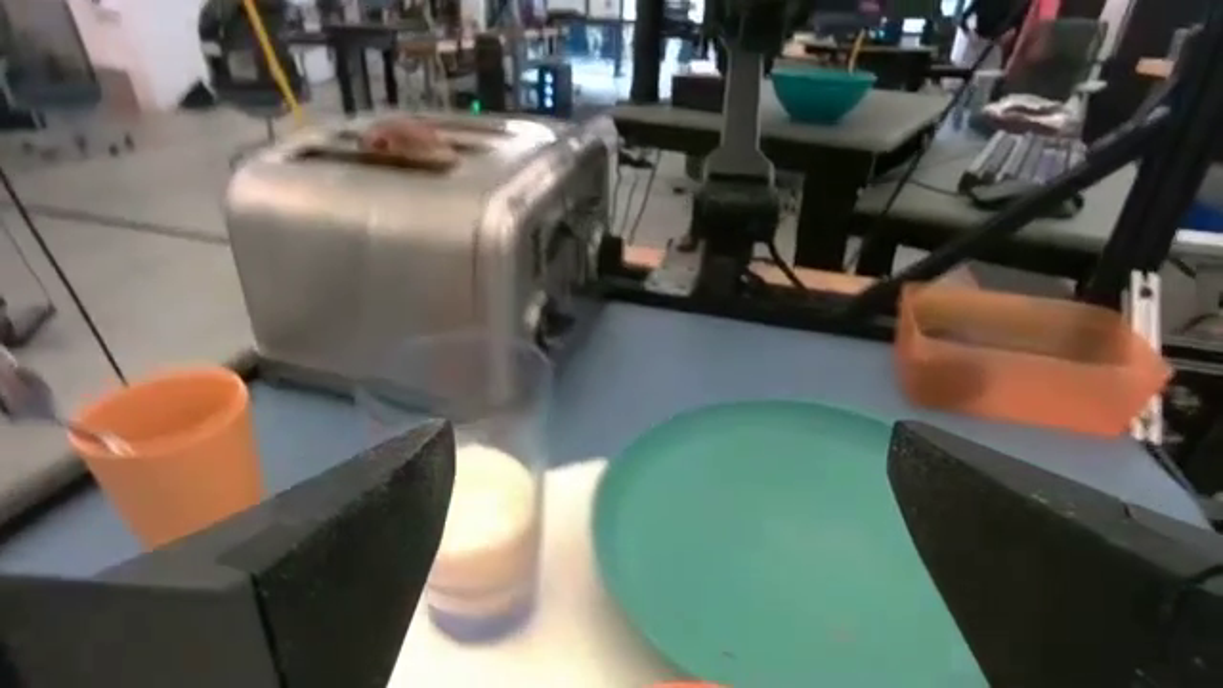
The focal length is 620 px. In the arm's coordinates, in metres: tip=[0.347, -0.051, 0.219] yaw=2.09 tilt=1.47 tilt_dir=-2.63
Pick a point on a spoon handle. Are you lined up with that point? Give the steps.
Spoon handle: pixel (23, 398)
Where the gripper would land if lowered straight down: below the picture
Error right in the picture ≈ -0.291 m
Error up in the picture ≈ 0.163 m
Picture right, in the arm's axes = (cos(yaw), sin(yaw)) = (cos(2.09), sin(2.09)) = (-0.496, 0.868)
Picture up, in the arm's axes = (-sin(yaw), cos(yaw)) = (-0.868, -0.496)
Move = error right · picture right + error up · picture up = -0.291 · (-0.496, 0.868) + 0.163 · (-0.868, -0.496) = (0.003, -0.333) m
Target = tip + move = (0.347, -0.051) + (0.003, -0.333) = (0.350, -0.384) m
Length of the move = √(0.003² + (-0.333)²) = 0.333 m
Lined up (within 0.02 m)? 0.333 ≥ 0.02, so no
